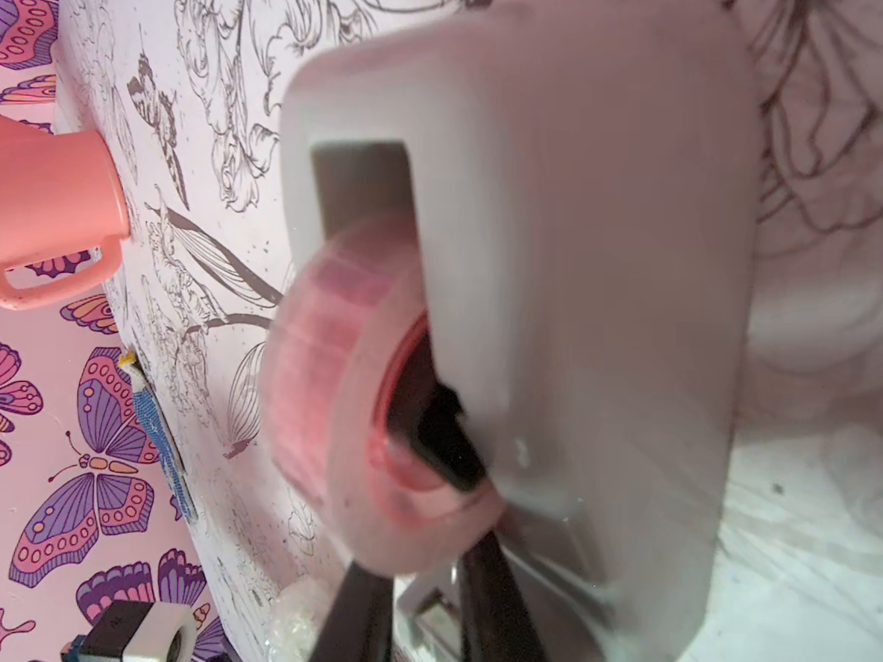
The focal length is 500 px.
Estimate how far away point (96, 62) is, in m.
0.37
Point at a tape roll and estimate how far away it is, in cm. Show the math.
Position in the image: (350, 356)
Endpoints: (316, 255), (416, 571)
Size in the image = sqrt((416 - 316)^2 + (571 - 255)^2) = 331 px
Real size: about 4.3 cm
Distance = focal length * real size / size in the image = 500 * 4.3 / 331 = 6.5 cm
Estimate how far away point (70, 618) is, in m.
0.70
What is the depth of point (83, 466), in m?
0.74
